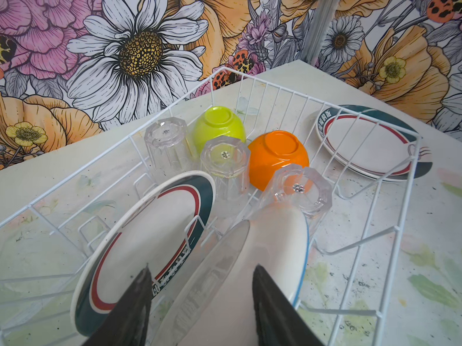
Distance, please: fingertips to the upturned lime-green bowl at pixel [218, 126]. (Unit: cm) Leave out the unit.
27.5
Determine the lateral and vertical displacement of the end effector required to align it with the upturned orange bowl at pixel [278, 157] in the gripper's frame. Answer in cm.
right: 12.0 and down: 3.3
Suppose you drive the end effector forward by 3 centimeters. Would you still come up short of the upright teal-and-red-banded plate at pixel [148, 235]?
yes
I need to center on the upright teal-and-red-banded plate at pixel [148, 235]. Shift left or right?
left
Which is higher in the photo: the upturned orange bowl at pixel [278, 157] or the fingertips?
the upturned orange bowl at pixel [278, 157]
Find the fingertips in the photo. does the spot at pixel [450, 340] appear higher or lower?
lower
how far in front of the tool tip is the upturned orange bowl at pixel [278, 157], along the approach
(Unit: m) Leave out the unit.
0.213
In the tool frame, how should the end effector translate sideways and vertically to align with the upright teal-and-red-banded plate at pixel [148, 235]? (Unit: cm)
left: 4.8 and down: 4.3
